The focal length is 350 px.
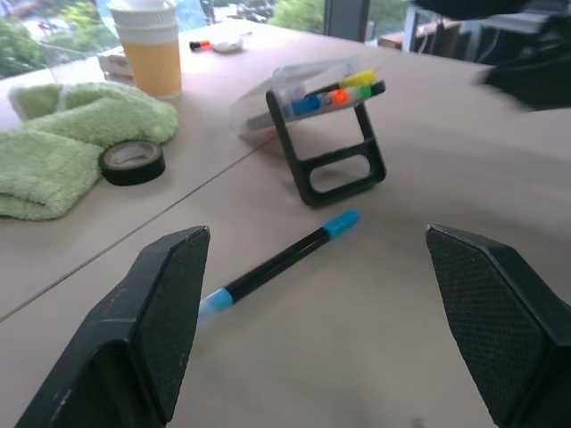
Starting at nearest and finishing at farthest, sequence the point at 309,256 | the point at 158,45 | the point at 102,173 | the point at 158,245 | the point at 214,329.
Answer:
the point at 158,245 → the point at 214,329 → the point at 309,256 → the point at 102,173 → the point at 158,45

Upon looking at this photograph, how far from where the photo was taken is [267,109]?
27.9 cm

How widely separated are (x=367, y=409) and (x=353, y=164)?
0.670 feet

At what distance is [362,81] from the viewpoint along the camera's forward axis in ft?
0.801

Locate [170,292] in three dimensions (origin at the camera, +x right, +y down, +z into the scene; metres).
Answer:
(-0.023, 0.015, 0.071)

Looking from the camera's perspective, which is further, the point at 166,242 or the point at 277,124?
the point at 277,124

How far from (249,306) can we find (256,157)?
0.533 ft

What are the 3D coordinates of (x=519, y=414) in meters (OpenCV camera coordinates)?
(0.044, 0.036, 0.064)

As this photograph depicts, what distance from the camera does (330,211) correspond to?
0.259 meters

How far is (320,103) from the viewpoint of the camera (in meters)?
0.243

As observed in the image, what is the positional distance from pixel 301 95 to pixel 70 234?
0.603 ft

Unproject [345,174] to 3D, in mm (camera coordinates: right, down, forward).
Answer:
(52, -35, 296)

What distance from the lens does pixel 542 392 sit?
2.33 inches

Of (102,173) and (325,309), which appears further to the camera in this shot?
(102,173)

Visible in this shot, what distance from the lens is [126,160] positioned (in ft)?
0.976

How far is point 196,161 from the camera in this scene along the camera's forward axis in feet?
1.017

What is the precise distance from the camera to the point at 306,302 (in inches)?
7.65

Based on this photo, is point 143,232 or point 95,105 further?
point 95,105

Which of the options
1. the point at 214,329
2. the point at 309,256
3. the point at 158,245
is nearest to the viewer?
the point at 158,245

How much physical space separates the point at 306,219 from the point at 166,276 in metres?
0.185

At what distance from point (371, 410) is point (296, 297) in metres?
0.068

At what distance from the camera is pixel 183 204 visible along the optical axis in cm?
26.2

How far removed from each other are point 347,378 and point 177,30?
1.305ft
